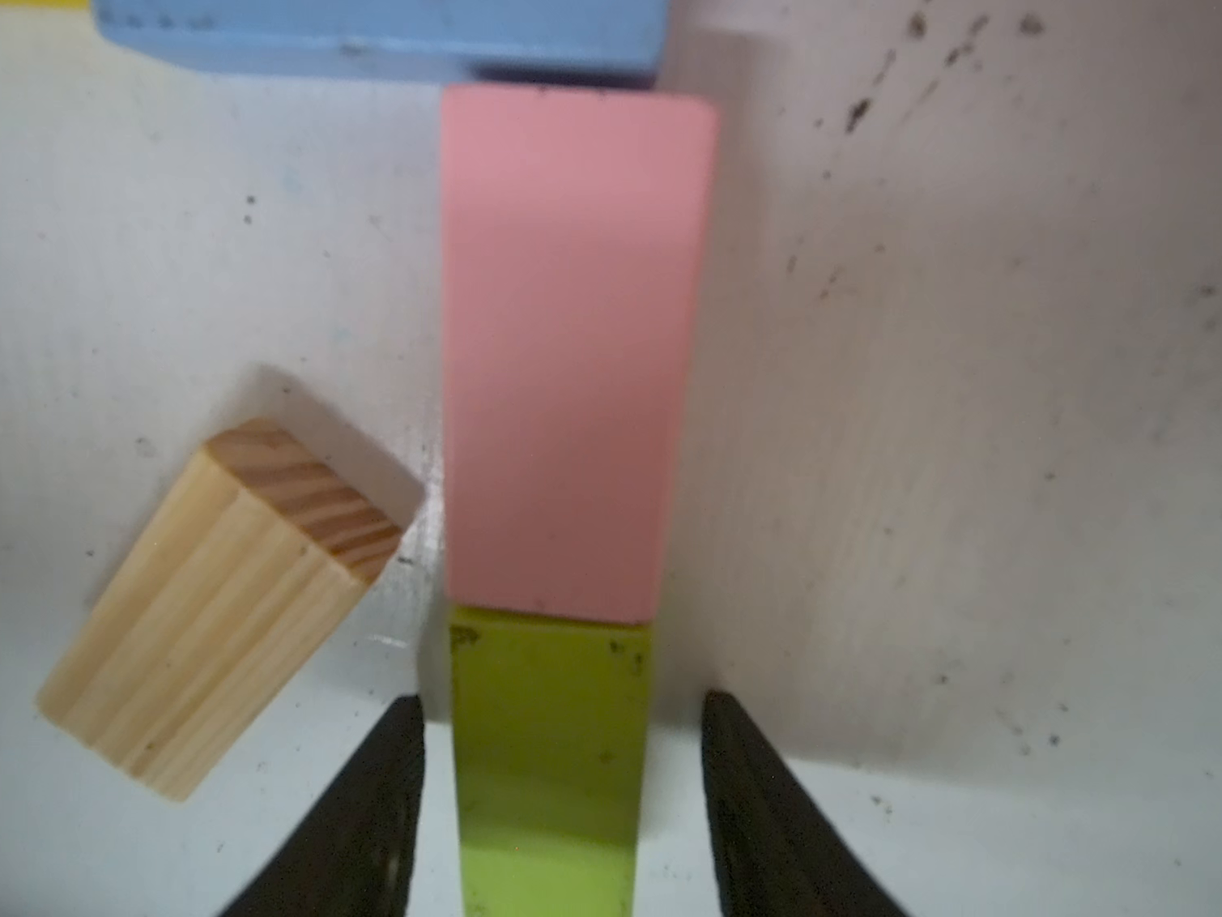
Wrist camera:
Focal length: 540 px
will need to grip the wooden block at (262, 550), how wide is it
Best guess: 2.9 centimetres.
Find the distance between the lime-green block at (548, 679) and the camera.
The depth is 7.7 centimetres.
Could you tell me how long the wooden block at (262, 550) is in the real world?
Approximately 6.0 centimetres.
